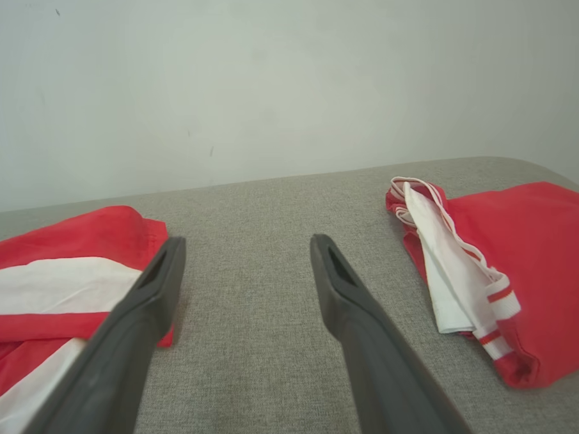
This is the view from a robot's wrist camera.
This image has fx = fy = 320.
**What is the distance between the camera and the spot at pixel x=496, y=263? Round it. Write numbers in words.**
twenty centimetres

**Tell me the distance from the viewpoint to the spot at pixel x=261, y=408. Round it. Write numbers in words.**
sixteen centimetres

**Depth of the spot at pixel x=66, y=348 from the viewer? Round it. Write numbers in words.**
sixteen centimetres

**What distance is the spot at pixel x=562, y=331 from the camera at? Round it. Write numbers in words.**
seventeen centimetres

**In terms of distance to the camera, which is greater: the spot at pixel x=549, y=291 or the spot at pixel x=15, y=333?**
the spot at pixel x=549, y=291

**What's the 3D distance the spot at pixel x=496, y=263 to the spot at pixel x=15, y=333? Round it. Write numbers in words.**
twenty-nine centimetres

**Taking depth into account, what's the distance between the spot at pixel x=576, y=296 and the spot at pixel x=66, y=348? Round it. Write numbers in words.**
twenty-eight centimetres

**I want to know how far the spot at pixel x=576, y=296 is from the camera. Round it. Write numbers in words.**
eighteen centimetres

